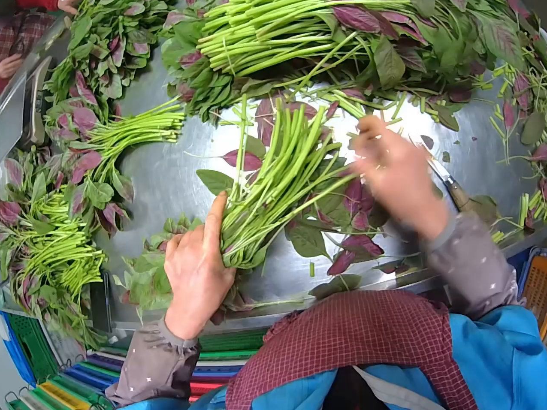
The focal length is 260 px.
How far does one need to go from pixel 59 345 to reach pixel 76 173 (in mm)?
1549

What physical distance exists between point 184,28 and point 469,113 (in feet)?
1.701

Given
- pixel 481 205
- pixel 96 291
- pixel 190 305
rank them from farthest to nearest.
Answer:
1. pixel 96 291
2. pixel 481 205
3. pixel 190 305

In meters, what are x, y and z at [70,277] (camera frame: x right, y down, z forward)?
(-0.545, 0.200, 0.537)

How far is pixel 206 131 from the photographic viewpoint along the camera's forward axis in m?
0.468

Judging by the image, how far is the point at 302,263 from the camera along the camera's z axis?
1.457 feet

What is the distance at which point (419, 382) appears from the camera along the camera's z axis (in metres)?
0.152

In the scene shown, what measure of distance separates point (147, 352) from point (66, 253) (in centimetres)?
46.6

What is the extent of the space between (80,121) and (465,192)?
2.592ft

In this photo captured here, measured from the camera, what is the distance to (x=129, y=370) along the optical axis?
0.764 feet

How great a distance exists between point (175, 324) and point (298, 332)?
0.142m

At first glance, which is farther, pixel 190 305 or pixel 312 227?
pixel 312 227

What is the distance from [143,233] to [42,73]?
665 millimetres

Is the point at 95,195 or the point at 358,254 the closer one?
the point at 358,254

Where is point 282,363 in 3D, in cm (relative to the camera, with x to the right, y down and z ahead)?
(1.4, 16.1, 23.5)

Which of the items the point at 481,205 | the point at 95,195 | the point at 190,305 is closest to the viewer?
the point at 190,305

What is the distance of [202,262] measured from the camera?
28.0 centimetres

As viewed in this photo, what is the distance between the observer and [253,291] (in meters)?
0.474

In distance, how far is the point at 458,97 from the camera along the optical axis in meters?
0.353

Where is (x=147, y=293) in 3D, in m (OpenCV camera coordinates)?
(-0.163, 0.117, 0.304)

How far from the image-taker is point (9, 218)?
17.16 inches

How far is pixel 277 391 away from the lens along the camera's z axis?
20.0cm

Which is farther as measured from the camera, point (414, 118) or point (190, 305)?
point (414, 118)
